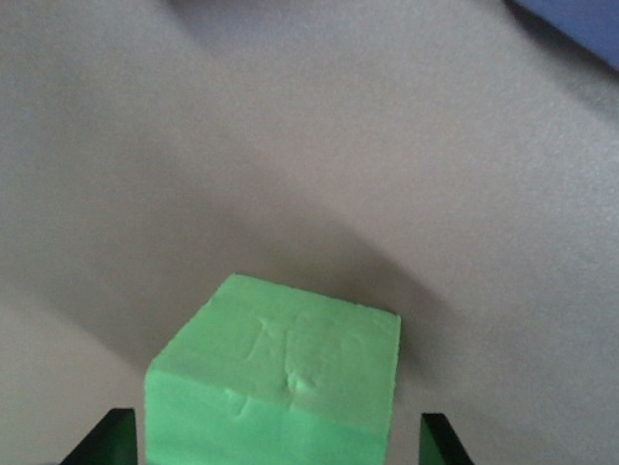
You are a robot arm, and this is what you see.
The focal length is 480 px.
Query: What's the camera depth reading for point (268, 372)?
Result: Approx. 119 millimeters
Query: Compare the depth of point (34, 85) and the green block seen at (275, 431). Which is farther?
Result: Point (34, 85)
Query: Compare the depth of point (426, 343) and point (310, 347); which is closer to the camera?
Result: Point (310, 347)
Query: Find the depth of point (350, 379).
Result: Approx. 123 millimeters
